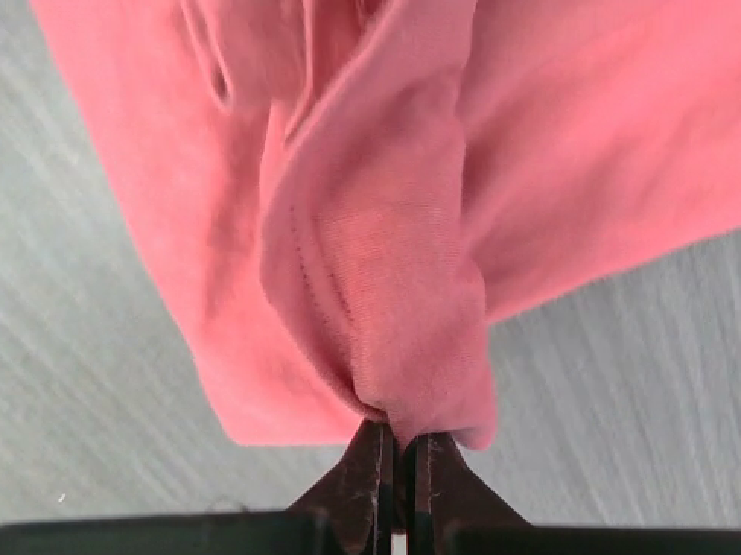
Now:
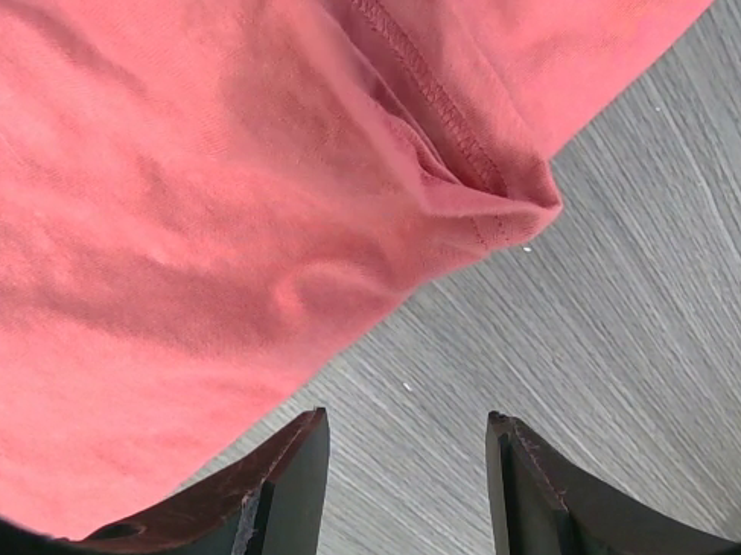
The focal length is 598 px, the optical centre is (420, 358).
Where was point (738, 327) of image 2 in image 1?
out of view
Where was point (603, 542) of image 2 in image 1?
on the gripper
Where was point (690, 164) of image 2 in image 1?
out of view
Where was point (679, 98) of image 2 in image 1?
out of view
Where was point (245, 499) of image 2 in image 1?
on the gripper
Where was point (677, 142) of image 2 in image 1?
out of view
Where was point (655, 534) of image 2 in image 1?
on the gripper
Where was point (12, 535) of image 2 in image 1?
on the gripper
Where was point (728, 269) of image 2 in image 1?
out of view
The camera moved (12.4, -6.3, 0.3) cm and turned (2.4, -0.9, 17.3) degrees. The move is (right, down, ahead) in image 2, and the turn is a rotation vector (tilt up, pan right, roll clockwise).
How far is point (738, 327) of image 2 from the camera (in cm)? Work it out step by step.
Match in image 1: out of view, so can't triangulate
Estimated depth ≈ 24.9 cm
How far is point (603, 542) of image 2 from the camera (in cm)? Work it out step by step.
Match in image 1: it moves with the camera, so can't triangulate
Estimated depth ≈ 6.9 cm
